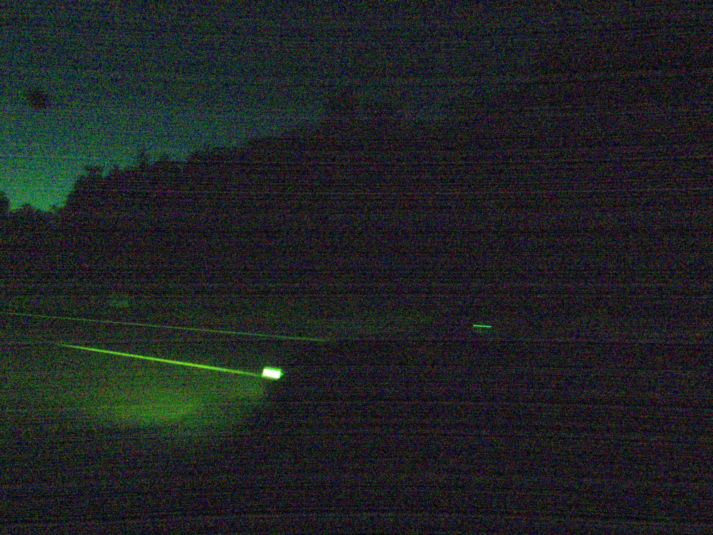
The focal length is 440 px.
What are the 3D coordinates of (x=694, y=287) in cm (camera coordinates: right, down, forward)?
(1025, 57, 1294)

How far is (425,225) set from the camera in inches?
715

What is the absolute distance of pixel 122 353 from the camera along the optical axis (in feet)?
31.4

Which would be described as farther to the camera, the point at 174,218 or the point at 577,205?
the point at 174,218

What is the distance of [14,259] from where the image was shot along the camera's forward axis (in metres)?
46.3

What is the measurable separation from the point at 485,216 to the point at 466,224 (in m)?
1.28

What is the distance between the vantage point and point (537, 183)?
1154 inches

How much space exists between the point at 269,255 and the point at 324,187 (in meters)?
10.8

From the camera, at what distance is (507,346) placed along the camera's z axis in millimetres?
3692

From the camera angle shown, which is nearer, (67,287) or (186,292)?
(186,292)

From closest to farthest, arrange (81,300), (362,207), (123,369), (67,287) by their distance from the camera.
(123,369) < (362,207) < (81,300) < (67,287)

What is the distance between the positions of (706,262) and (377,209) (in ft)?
40.8

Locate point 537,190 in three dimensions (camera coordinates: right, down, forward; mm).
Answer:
(12377, -5078, 29645)

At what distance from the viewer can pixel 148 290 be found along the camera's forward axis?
1034 inches

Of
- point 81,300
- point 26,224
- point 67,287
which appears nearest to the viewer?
point 81,300

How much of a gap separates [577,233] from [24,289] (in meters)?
40.0

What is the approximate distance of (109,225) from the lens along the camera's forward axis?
4068 cm

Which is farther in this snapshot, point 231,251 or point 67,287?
point 67,287

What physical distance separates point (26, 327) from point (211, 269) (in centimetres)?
1154

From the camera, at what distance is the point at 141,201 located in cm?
4369

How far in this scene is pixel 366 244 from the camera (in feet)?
65.7

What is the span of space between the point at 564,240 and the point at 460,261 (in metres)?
3.95

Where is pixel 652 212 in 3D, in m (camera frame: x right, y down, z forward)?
(10.84, -1.93, 15.75)
